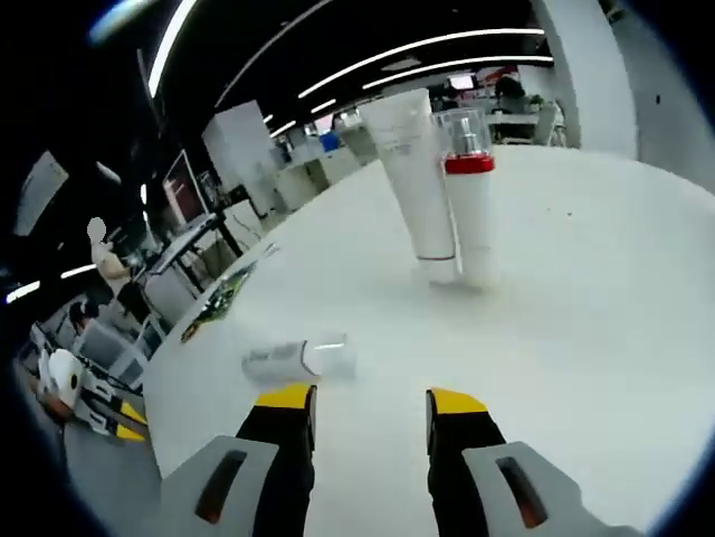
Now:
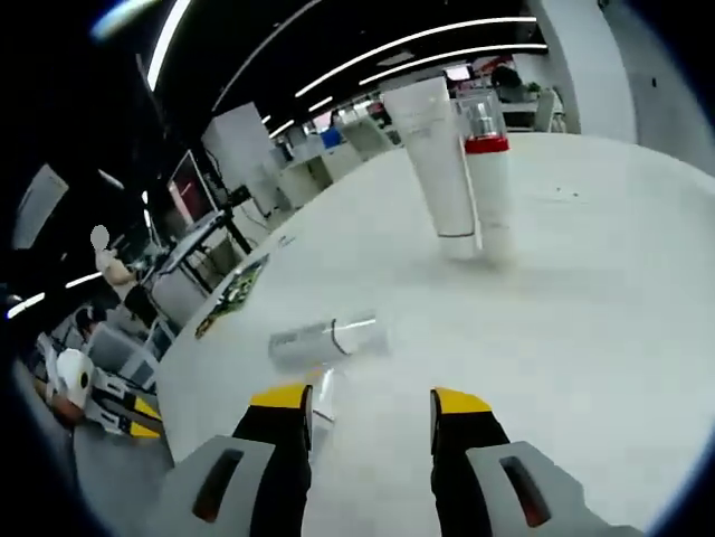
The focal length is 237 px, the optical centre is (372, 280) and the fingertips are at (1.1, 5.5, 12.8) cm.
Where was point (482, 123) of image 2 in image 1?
[465, 140]
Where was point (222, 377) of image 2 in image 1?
[203, 387]
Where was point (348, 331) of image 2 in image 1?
[317, 353]
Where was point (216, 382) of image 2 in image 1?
[197, 390]
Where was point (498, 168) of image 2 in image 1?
[480, 189]
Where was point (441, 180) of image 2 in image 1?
[420, 200]
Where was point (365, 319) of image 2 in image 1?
[335, 342]
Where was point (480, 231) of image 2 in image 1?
[461, 254]
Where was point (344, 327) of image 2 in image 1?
[315, 348]
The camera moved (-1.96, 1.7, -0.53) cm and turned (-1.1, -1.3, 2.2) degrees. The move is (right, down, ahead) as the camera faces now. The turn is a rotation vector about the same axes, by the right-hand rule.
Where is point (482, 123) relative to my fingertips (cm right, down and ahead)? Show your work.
Same point in image 1: (465, 140)
Lens distortion: too large to triangulate
Depth by eye ≈ 13.9 cm
Right of the camera ≈ 8.5 cm
Down from the camera ≈ -12.1 cm
Offset = (right, down, depth) − fingertips = (8.5, -12.1, 13.9) − (1.1, 5.5, 12.8) = (7.4, -17.6, 1.1) cm
Between the fingers? no
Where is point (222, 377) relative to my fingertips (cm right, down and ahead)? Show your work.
Same point in image 1: (203, 387)
Lens distortion: too large to triangulate
Depth by eye ≈ 24.8 cm
Right of the camera ≈ -19.7 cm
Down from the camera ≈ 12.8 cm
Offset = (right, down, depth) − fingertips = (-19.7, 12.8, 24.8) − (1.1, 5.5, 12.8) = (-20.8, 7.3, 12.0) cm
Between the fingers? no
